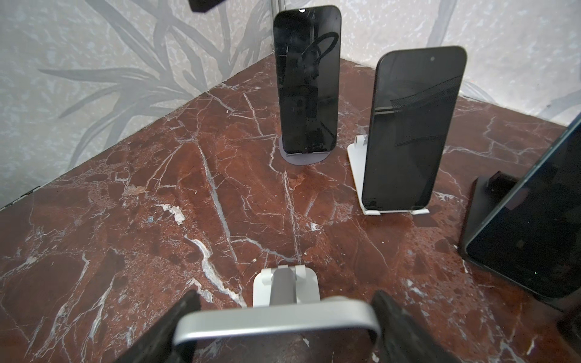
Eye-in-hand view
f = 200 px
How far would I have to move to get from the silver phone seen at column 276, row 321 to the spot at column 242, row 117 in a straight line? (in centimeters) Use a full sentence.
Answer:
The spot at column 242, row 117 lies at a distance from the silver phone seen at column 276, row 321 of about 36.6 cm.
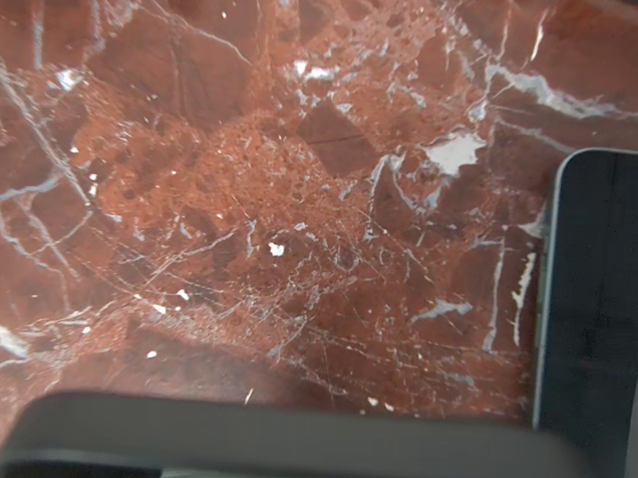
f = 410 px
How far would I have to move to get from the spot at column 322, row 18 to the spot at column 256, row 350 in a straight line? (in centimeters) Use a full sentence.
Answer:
The spot at column 256, row 350 lies at a distance from the spot at column 322, row 18 of about 13.3 cm.
